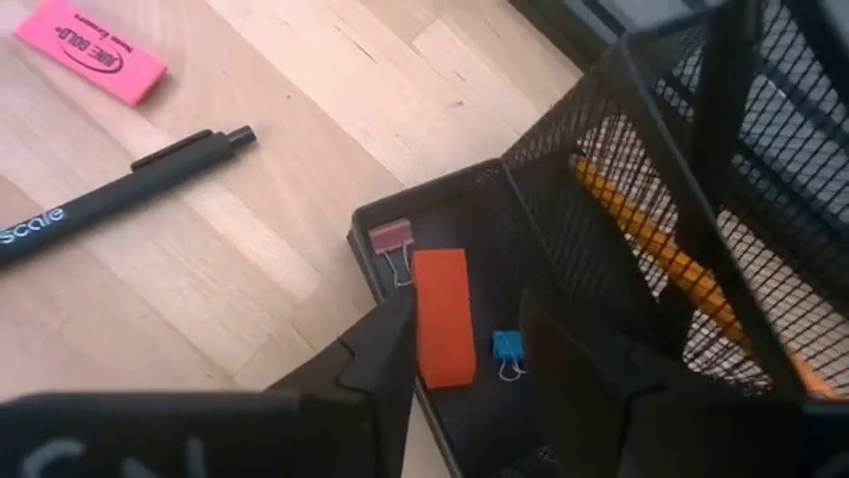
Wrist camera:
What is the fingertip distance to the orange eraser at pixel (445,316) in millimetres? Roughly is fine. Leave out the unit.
44

